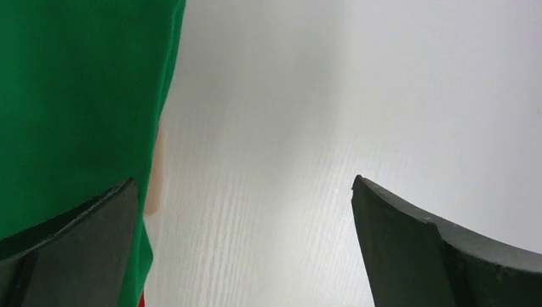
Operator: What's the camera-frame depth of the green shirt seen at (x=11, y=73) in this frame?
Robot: around 16.8 cm
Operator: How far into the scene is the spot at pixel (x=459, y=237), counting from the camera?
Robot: around 9.0 cm
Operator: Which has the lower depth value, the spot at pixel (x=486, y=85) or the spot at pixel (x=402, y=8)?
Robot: the spot at pixel (x=402, y=8)
